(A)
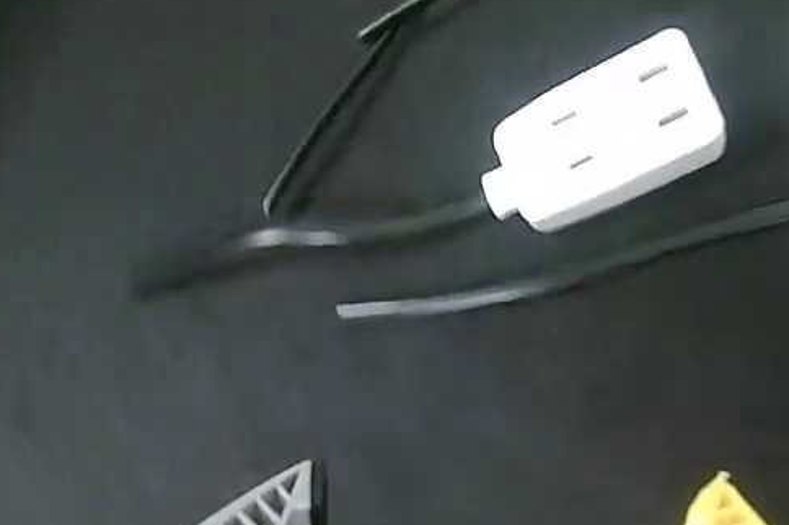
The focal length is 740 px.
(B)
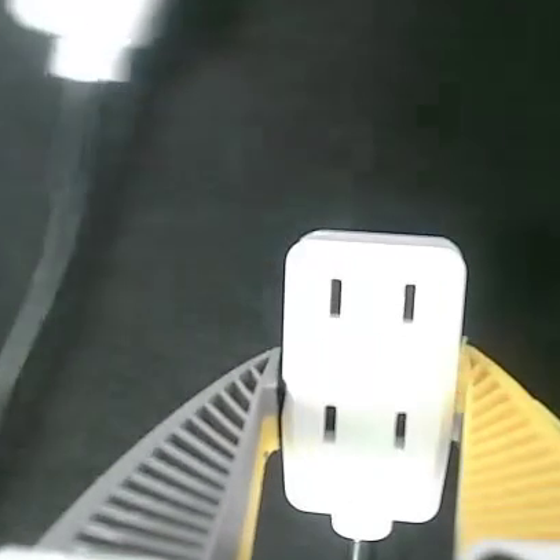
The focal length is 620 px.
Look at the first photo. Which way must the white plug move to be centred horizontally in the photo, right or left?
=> Left.
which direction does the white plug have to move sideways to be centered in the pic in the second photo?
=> Left.
